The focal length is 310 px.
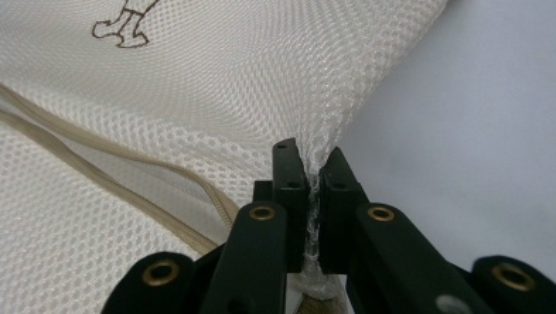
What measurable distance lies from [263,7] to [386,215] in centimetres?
16.1

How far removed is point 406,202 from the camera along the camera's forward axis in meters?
0.154

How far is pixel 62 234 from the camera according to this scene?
0.121m

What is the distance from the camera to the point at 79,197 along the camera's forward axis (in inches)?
5.24

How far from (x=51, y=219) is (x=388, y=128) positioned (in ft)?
0.551

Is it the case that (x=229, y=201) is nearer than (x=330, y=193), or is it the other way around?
(x=330, y=193)

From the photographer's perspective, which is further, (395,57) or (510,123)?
(510,123)

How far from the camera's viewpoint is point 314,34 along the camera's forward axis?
0.504 ft

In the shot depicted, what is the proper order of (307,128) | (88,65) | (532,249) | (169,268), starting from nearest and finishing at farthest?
1. (169,268)
2. (307,128)
3. (532,249)
4. (88,65)

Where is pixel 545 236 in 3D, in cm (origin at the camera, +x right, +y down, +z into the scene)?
(12.3, 3.7, 14.1)

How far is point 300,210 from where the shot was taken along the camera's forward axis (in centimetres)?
7.9

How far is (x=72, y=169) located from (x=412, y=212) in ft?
0.541

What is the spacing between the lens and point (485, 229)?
0.145 metres

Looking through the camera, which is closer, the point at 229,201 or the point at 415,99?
the point at 229,201

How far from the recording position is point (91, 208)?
0.128 meters

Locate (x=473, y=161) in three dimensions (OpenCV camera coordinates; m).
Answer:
(0.101, 0.003, 0.159)

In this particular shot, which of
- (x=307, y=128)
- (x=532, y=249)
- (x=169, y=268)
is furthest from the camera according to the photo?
(x=532, y=249)

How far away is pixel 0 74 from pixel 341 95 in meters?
0.198

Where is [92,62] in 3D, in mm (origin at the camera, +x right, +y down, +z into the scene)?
(-114, -58, 187)

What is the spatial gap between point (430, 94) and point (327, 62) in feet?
0.274

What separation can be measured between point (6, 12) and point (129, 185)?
0.604 feet

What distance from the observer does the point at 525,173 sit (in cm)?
15.3

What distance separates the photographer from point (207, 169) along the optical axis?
12.3 cm
